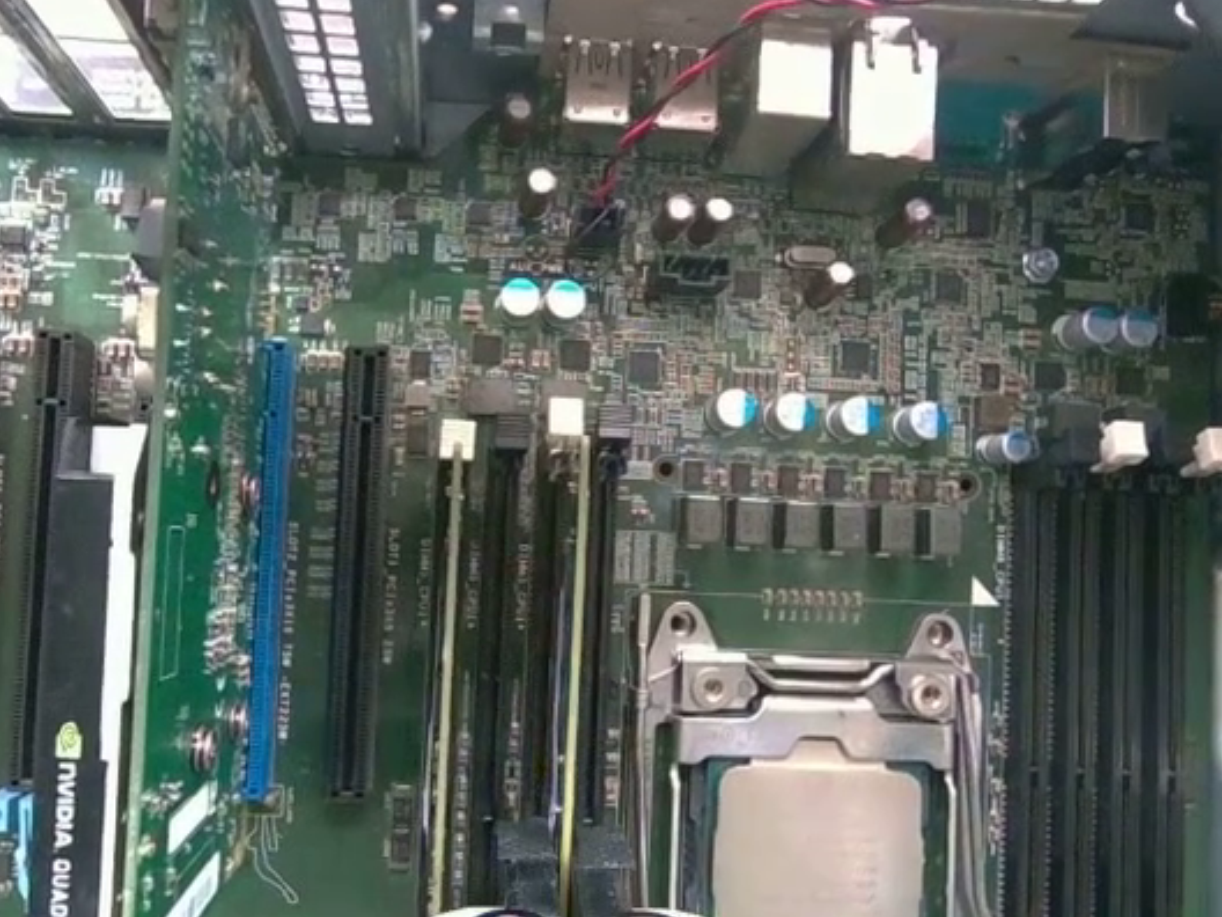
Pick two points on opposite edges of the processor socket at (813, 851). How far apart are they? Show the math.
Real span ~ 4.3 cm
Opposite edges: (713, 851), (922, 851)
Span in the image = 922 - 713 = 209 px
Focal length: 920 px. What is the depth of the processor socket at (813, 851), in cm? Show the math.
Depth = focal length * real span / span in the image = 920 * 4.3 / 209 = 18.9 cm
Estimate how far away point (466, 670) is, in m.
0.187
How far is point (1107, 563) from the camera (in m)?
0.197
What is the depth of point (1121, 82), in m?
0.178
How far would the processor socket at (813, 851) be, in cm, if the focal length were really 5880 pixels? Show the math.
Depth = focal length * real span / span in the image = 5880 * 4.3 / 209 = 121.0 cm
